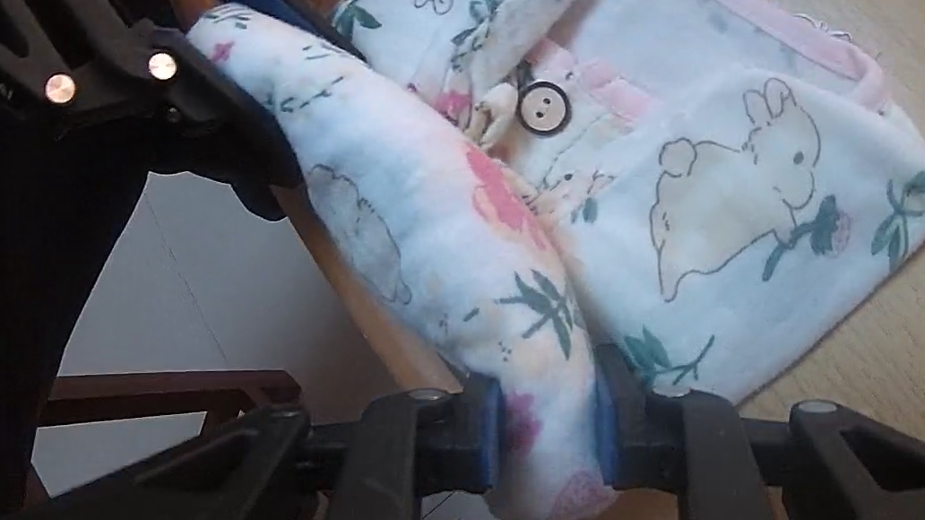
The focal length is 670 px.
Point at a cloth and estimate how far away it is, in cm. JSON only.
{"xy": [426, 217], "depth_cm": 15.2}
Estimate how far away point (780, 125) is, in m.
0.166
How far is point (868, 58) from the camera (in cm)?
16.2
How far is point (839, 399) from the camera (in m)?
0.170
